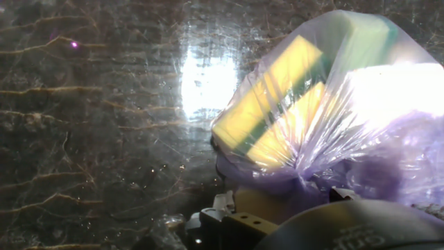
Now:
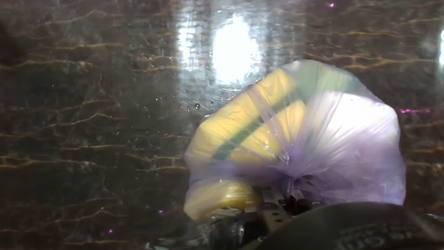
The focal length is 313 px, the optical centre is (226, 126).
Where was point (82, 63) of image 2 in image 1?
[37, 115]
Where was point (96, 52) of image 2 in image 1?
[60, 99]
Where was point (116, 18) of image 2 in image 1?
[95, 49]
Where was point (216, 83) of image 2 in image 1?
hidden
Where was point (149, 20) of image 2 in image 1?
[145, 54]
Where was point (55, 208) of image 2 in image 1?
out of view
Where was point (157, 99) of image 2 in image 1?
[153, 171]
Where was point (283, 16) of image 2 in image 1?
hidden
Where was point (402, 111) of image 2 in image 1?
out of view
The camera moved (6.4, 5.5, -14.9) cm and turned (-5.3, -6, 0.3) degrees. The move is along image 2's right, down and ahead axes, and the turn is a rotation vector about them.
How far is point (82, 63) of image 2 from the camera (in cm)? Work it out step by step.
Match in image 1: (37, 115)
Lens distortion: small
Corrected for the turn = (37, 115) rotated by (5.3, 6, -0.3) degrees = (78, 88)
Parallax in y = 88 - 63 = 25 px
Pixels from centre = 88 - 126 = -38 px
Depth = (focal length × move down - pixels from centre × move ahead) / parallax = (313 × 5.5 - (-38) × (-14.9)) / 25 = (1721.5 - 566.2) / 25 = 1155.3 / 25 = 46.2 cm
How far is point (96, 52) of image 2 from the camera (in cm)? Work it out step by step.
Match in image 1: (60, 99)
Lens distortion: small
Corrected for the turn = (60, 99) rotated by (5.3, 6, -0.3) degrees = (98, 72)
Parallax in y = 72 - 52 = 20 px
Pixels from centre = 72 - 126 = -54 px
Depth = (focal length × move down - pixels from centre × move ahead) / parallax = (313 × 5.5 - (-54) × (-14.9)) / 20 = (1721.5 - 804.6) / 20 = 916.9 / 20 = 45.8 cm
